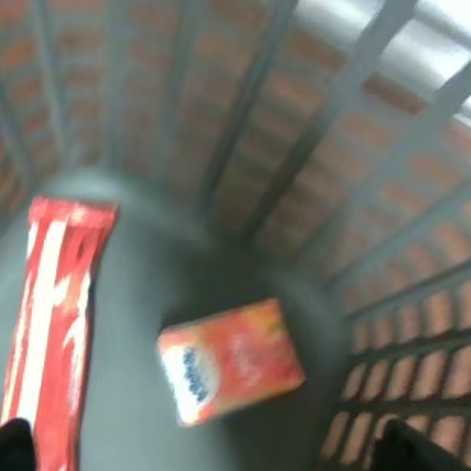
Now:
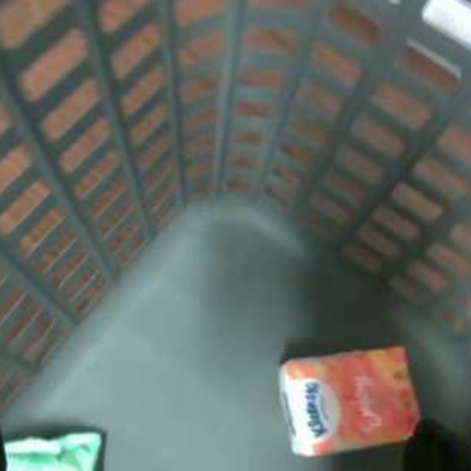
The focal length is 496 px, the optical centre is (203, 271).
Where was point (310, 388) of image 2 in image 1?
[188, 352]
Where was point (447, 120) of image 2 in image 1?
[267, 65]
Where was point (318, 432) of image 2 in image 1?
[200, 395]
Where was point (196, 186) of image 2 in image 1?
[47, 162]
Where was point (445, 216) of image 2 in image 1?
[288, 164]
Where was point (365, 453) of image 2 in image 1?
[252, 408]
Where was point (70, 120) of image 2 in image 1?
out of view
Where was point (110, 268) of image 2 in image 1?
out of view
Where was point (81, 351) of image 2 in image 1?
out of view
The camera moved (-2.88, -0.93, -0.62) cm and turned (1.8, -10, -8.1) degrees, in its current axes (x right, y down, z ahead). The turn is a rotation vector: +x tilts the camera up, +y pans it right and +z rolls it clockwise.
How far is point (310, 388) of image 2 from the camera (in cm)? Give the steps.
Match in image 1: (188, 352)
Lens distortion: small
With the camera's turn undone = (188, 352) rotated by (-1.8, 10, 8.1) degrees = (262, 372)
Shift in x = 262 - 310 = -48 px
Pixels from centre = 262 - 203 = 59 px
Depth = (focal length * move right - pixels from centre * move ahead) / shift = (496 * (-2.88) - 59 * (-0.62)) / (-48) = (-1428.48 - (-36.58)) / (-48) = -1391.9 / (-48) = 29.0 cm
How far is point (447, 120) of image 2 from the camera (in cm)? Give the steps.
Match in image 1: (267, 65)
Lens distortion: small
With the camera's turn undone = (267, 65) rotated by (-1.8, 10, 8.1) degrees = (385, 92)
Shift in x = 385 - 447 = -62 px
Pixels from centre = 385 - 203 = 182 px
Depth = (focal length * move right - pixels from centre * move ahead) / shift = (496 * (-2.88) - 182 * (-0.62)) / (-62) = (-1428.48 - (-112.84)) / (-62) = -1315.64 / (-62) = 21.2 cm
